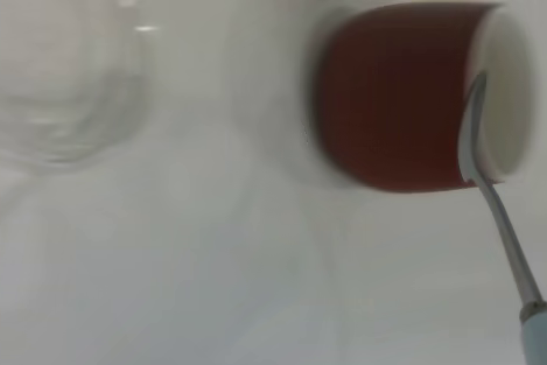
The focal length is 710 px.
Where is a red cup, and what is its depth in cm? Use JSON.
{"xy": [399, 67], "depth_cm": 32.2}
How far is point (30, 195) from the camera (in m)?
0.249
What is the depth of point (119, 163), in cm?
27.5
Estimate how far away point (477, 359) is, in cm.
55.0
